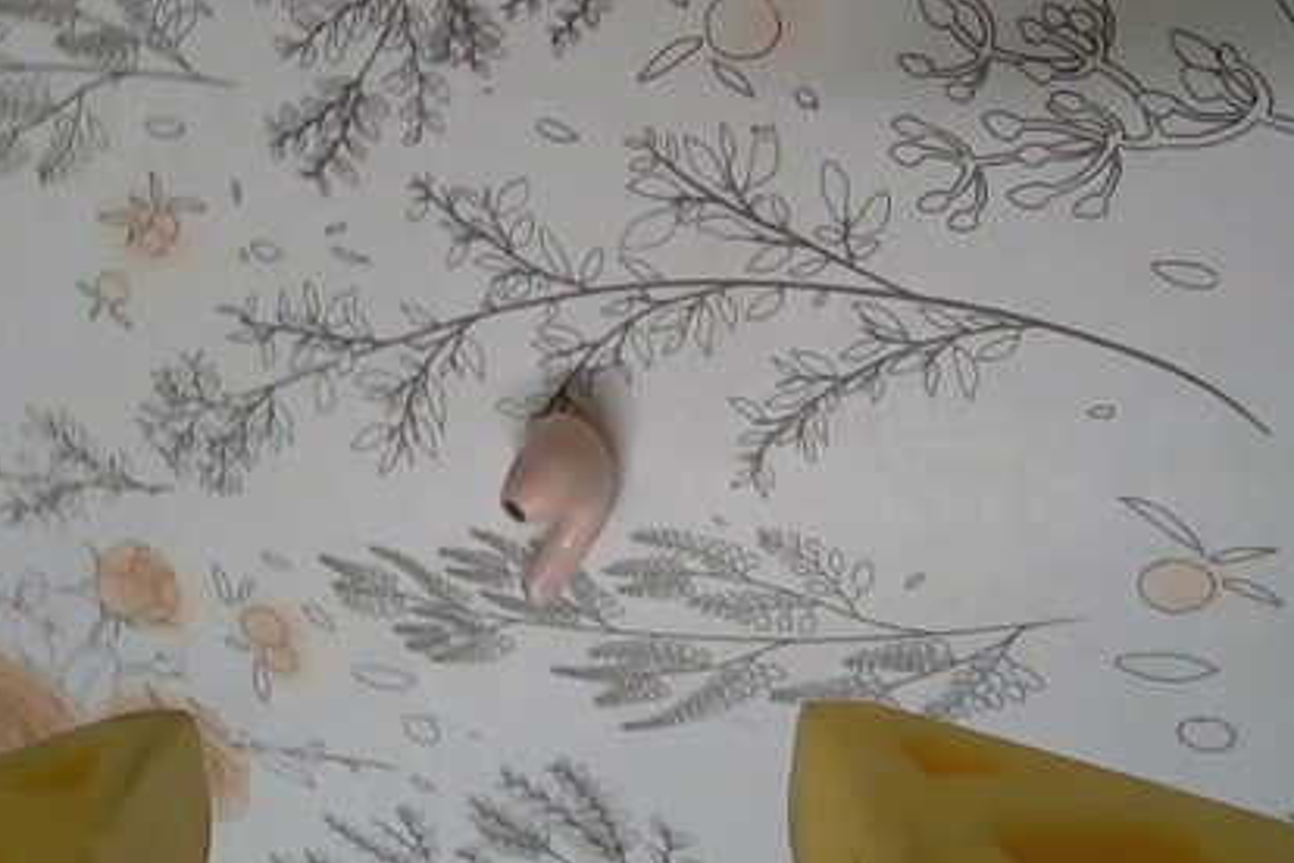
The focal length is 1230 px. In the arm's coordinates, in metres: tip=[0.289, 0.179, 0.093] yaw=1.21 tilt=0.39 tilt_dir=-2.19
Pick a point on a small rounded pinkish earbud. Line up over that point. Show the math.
Small rounded pinkish earbud: pixel (561, 483)
Going straight down, the gripper lands at: (716, 368)
Offset right in the picture ≈ -0.018 m
Offset up in the picture ≈ -0.015 m
Picture right, in the arm's axes = (cos(yaw), sin(yaw)) = (cos(1.21), sin(1.21)) = (0.353, 0.936)
Picture up, in the arm's axes = (-sin(yaw), cos(yaw)) = (-0.936, 0.353)
Move = offset right × picture right + offset up × picture up = -0.018 × (0.353, 0.936) + (-0.015) × (-0.936, 0.353) = (0.008, -0.022) m
Goal = tip + move = (0.289, 0.179) + (0.008, -0.022) = (0.297, 0.157) m
Length of the move = √(0.008² + (-0.022)²) = 0.023 m
Lined up to begin with (within 0.02 m)? 0.023 ≥ 0.02, so no
